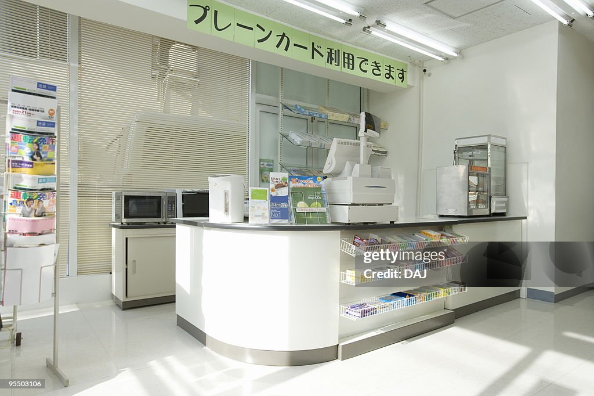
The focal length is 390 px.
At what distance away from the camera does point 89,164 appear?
4.88m

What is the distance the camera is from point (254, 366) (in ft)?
9.73

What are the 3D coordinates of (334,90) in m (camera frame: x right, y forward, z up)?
(0.69, 7.21, 1.96)

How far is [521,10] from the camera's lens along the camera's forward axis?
4.82 meters

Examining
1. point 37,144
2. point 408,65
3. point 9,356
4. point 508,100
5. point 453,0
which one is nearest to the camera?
point 37,144

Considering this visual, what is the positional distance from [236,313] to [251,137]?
3.62 m

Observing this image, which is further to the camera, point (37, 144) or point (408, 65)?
point (408, 65)

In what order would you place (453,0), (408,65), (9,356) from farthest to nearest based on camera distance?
1. (408,65)
2. (453,0)
3. (9,356)

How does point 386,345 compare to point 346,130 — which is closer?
point 386,345

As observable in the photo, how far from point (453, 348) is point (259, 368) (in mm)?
1681

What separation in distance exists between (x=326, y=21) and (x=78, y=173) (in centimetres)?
363

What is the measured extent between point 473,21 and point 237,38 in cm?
307

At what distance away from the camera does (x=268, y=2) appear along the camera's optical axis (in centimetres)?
453

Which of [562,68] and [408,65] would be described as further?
[408,65]

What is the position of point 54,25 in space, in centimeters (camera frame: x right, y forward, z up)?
(-289, 470, 205)

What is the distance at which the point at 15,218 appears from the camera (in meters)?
2.50

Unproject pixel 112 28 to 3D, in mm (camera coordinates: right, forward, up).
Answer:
(-2354, 5031, 2169)

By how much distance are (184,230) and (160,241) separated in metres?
1.23

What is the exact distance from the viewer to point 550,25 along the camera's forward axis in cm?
509

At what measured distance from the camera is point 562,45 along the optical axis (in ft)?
16.8

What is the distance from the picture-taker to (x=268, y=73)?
21.0ft

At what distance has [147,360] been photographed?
10.1 ft

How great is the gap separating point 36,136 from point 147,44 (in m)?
3.20
